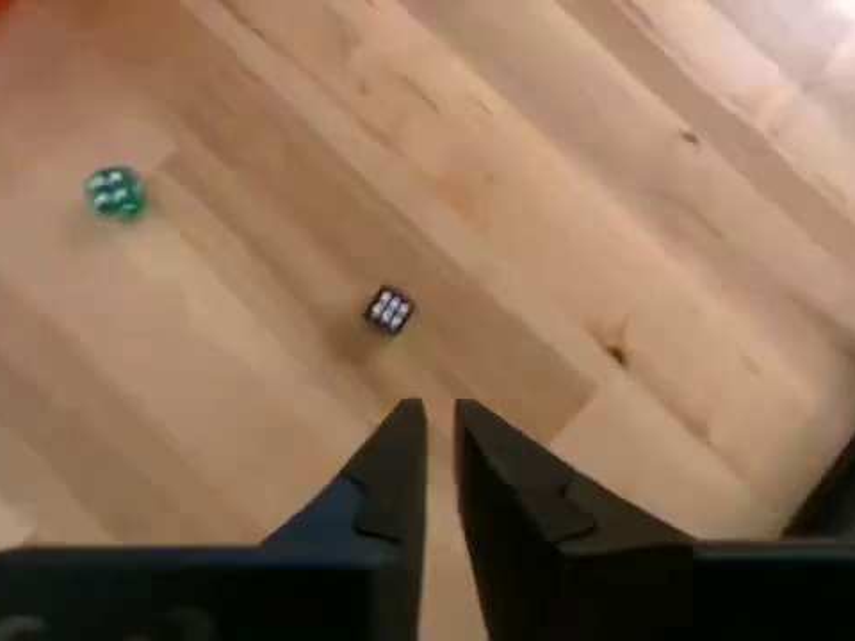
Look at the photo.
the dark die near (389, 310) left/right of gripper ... left
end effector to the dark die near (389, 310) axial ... 85mm
